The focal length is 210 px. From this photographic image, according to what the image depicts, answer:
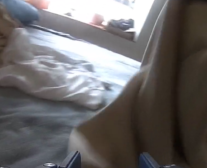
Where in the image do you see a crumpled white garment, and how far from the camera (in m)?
(51, 78), 0.515 m

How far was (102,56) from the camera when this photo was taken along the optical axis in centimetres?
124.0

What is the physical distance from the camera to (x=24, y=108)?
0.371m

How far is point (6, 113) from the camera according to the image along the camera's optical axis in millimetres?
330

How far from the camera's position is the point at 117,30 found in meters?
2.395

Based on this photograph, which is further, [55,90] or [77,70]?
[77,70]

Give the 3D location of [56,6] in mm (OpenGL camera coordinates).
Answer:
(-605, 1014, -2499)

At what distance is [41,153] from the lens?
273 millimetres

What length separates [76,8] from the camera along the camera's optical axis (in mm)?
2710

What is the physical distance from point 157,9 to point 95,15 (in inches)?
31.50

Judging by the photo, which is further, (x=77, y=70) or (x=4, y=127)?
(x=77, y=70)

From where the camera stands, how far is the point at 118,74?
0.927 metres

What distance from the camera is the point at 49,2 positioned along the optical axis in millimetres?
2293

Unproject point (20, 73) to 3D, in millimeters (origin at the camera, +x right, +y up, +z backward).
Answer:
(-199, 29, -471)

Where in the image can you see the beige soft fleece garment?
(200, 80)

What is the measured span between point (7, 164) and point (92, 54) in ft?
3.146

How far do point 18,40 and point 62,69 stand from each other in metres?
0.161

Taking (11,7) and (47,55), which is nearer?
(47,55)

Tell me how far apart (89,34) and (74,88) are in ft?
6.073
